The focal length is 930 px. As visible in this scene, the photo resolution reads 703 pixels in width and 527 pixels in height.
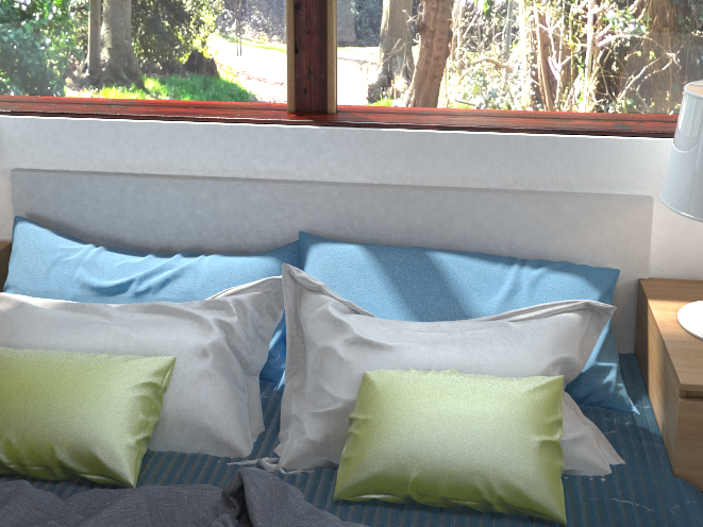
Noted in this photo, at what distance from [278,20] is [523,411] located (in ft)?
4.41

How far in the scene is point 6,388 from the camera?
84.7 inches

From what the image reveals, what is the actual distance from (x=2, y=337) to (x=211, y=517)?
35.3 inches

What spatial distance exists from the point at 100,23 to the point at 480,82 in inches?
45.9

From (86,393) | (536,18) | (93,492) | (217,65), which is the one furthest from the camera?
(217,65)

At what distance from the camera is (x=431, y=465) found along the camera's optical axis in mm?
1976

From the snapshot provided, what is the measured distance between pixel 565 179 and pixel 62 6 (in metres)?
1.59

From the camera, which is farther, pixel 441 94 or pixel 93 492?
pixel 441 94

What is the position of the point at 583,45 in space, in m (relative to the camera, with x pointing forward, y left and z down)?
(2.57, -0.66, -0.62)

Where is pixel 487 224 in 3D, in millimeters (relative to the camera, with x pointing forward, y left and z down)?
(2624, -383, -110)

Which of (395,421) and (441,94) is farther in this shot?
(441,94)

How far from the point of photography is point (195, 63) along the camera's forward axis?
9.06 feet

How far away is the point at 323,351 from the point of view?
2.22 metres

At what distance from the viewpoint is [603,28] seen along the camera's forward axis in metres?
2.55

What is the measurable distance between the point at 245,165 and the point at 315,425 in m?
0.87

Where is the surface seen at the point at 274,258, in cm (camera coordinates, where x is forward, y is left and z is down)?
(262, 21, -2)

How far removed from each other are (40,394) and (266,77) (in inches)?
44.4

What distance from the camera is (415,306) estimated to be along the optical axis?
8.13ft

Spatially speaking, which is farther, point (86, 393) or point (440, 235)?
point (440, 235)

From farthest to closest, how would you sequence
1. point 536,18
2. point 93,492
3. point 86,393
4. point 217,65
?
point 217,65 → point 536,18 → point 86,393 → point 93,492

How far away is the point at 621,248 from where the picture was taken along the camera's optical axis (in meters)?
2.59

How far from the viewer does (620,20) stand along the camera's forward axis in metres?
2.53

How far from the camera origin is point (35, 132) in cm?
277
